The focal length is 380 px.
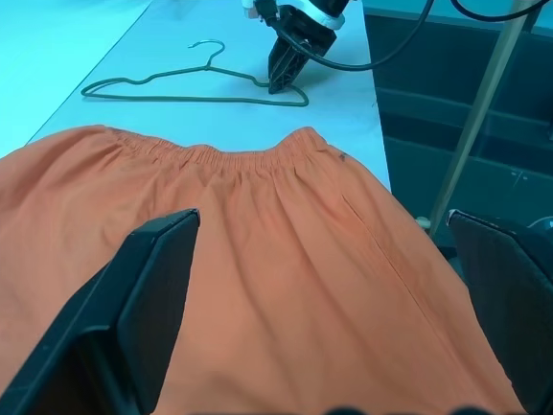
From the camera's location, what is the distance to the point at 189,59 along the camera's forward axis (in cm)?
53.3

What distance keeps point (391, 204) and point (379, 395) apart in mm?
131

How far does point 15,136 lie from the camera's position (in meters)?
0.423

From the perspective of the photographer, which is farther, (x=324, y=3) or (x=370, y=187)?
(x=324, y=3)

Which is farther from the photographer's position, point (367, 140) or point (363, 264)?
point (367, 140)

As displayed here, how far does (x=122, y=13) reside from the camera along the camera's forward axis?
66.0 cm

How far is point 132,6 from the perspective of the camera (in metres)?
0.685

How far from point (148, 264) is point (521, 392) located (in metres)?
0.078

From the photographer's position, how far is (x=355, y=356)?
22.7 cm

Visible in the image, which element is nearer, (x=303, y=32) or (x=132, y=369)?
(x=132, y=369)

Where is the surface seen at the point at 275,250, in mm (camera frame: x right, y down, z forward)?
(-1, 32, 284)

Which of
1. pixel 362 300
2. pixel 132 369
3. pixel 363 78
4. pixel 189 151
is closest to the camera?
pixel 132 369

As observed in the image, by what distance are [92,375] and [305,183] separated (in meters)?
0.266

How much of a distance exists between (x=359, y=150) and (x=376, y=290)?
7.10 inches

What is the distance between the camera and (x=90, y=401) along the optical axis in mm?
64

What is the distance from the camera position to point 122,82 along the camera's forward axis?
1.620ft

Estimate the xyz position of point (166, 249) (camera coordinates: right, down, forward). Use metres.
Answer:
(-0.023, 0.009, 0.080)

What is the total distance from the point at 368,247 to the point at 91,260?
7.71 inches

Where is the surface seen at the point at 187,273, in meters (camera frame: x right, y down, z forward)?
(-0.023, 0.017, 0.098)

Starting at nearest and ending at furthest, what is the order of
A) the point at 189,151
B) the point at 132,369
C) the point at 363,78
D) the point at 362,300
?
the point at 132,369 < the point at 362,300 < the point at 189,151 < the point at 363,78

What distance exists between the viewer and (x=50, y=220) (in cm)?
30.6

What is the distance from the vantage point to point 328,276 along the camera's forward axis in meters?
0.258

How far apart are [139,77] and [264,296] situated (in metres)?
0.379
